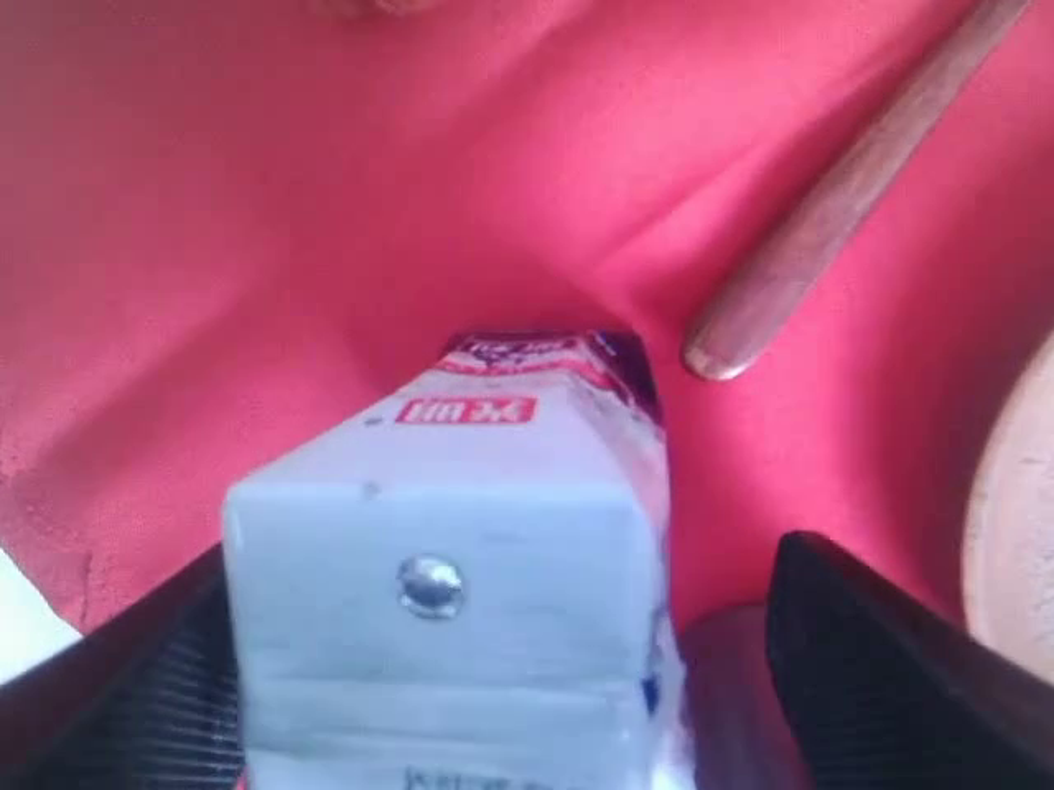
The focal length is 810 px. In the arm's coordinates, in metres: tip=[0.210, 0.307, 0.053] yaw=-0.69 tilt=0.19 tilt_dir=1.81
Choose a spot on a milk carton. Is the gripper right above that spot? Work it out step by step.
Milk carton: pixel (480, 562)
Spot straight below the gripper: (534, 589)
Gap right in the picture ≈ -0.001 m
Gap up in the picture ≈ 0.022 m
Picture right, in the arm's axes = (cos(yaw), sin(yaw)) = (cos(-0.69), sin(-0.69)) = (0.771, -0.637)
Picture up, in the arm's axes = (-sin(yaw), cos(yaw)) = (0.637, 0.771)
Move = gap right · picture right + gap up · picture up = -0.001 · (0.771, -0.637) + 0.022 · (0.637, 0.771) = (0.013, 0.018) m
Goal = tip + move = (0.210, 0.307) + (0.013, 0.018) = (0.223, 0.325) m
Length of the move = √(0.013² + 0.018²) = 0.022 m
Lined up (within 0.02 m)? 0.022 ≥ 0.02, so no
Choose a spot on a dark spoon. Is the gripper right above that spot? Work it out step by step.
Dark spoon: pixel (840, 216)
Spot straight below the gripper: (534, 589)
Gap right in the picture ≈ 0.052 m
Gap up in the picture ≈ 0.051 m
Picture right, in the arm's axes = (cos(yaw), sin(yaw)) = (cos(-0.69), sin(-0.69)) = (0.771, -0.637)
Picture up, in the arm's axes = (-sin(yaw), cos(yaw)) = (0.637, 0.771)
Move = gap right · picture right + gap up · picture up = 0.052 · (0.771, -0.637) + 0.051 · (0.637, 0.771) = (0.073, 0.006) m
Goal = tip + move = (0.210, 0.307) + (0.073, 0.006) = (0.283, 0.313) m
Length of the move = √(0.073² + 0.006²) = 0.073 m
Lined up (within 0.02 m)? 0.073 ≥ 0.02, so no
